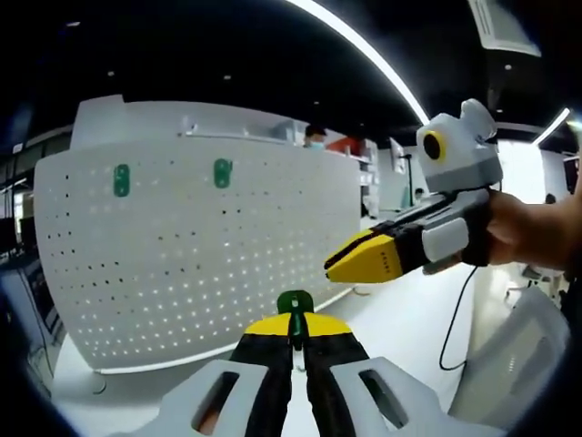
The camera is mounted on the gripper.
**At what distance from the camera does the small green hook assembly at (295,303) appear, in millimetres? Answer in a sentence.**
The estimated depth of the small green hook assembly at (295,303) from the camera is 118 millimeters.

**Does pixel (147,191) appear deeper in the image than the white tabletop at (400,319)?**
No

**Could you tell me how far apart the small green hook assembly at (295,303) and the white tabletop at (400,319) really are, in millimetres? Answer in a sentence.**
As the crow flies, the small green hook assembly at (295,303) to the white tabletop at (400,319) is 379 millimeters.

